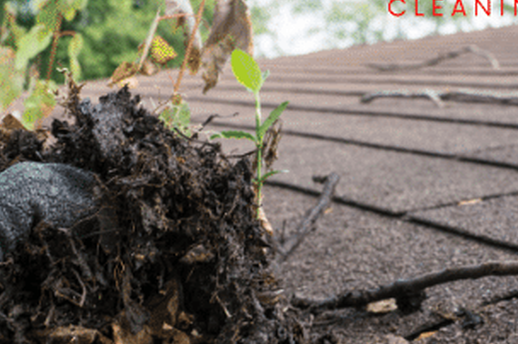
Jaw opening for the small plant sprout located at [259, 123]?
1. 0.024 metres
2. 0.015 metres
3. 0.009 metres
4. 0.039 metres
4. 0.039 metres
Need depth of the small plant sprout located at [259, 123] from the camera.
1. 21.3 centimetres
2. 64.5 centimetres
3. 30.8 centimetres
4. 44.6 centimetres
4. 44.6 centimetres
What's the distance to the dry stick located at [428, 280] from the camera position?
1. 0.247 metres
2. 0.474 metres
2. 0.474 metres
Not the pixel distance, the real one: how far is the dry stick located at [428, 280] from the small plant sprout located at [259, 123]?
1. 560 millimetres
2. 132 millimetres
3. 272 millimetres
2. 132 millimetres
